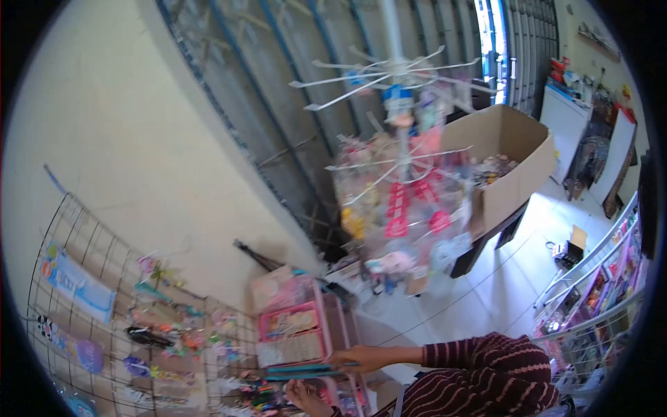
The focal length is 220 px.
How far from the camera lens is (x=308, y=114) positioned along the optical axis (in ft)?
2.574

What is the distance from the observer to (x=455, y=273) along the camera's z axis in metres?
1.109

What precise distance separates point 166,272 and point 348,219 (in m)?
0.530

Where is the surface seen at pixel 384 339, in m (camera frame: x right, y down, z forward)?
(0.321, 0.785, 1.030)

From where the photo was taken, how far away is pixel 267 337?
0.687 m

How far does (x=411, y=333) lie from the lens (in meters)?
1.005

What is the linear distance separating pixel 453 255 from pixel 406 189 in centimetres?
19.7

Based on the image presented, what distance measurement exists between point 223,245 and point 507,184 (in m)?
1.105

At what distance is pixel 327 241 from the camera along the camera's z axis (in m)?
1.285

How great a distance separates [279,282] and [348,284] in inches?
22.98

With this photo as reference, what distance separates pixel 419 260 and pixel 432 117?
331 mm

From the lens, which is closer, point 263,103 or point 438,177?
point 438,177

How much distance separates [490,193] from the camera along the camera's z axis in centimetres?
49.4

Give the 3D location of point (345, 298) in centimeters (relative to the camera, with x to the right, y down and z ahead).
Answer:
(10.8, 60.3, 127.2)

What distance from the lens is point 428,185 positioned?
468 mm

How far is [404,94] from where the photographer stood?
28.4 cm

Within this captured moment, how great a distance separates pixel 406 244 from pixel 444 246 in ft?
0.296

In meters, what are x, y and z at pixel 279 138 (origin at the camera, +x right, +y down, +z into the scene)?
(-0.187, -0.248, 0.778)

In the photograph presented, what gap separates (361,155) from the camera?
58.5cm
